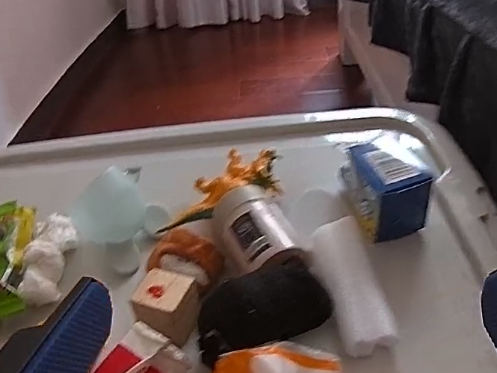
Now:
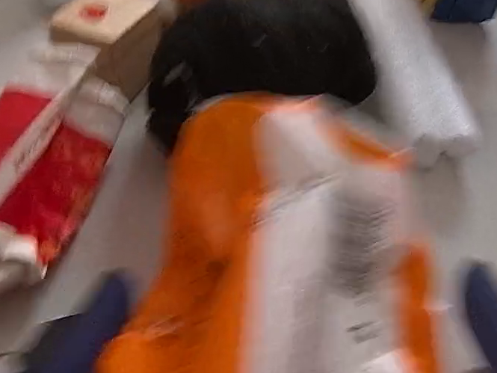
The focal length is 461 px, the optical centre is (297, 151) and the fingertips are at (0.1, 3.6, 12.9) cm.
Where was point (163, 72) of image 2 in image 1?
[204, 332]
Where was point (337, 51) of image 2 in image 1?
[300, 303]
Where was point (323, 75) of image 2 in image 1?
[294, 318]
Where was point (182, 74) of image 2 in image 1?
[215, 333]
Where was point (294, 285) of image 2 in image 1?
out of view
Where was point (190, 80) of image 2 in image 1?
[219, 335]
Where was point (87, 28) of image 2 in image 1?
[154, 303]
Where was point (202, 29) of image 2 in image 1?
[221, 307]
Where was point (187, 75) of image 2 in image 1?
[217, 334]
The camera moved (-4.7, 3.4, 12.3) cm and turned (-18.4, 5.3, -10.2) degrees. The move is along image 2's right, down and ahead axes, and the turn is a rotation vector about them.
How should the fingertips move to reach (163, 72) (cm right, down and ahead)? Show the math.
Match in image 1: (204, 332)
Lens distortion: too large to triangulate
Depth by eye ≈ 14.2 cm
Right of the camera ≈ -4.3 cm
Down from the camera ≈ -2.6 cm
Offset = (right, down, depth) - fingertips = (-4.3, -2.6, 14.2) - (0.1, 3.6, 12.9) = (-4.4, -6.2, 1.3) cm
Between the fingers? no
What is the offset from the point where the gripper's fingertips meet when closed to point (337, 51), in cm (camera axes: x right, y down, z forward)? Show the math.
Match in image 1: (300, 303)
Lens distortion: too large to triangulate
Depth by eye ≈ 16.0 cm
Right of the camera = (x - centre x) · depth / focal length = (337 - 297) · 16.0 / 461 = 1.4 cm
Down from the camera = (y - centre y) · depth / focal length = (51 - 151) · 16.0 / 461 = -3.5 cm
Offset = (right, down, depth) - fingertips = (1.4, -3.5, 16.0) - (0.1, 3.6, 12.9) = (1.3, -7.1, 3.1) cm
Between the fingers? no
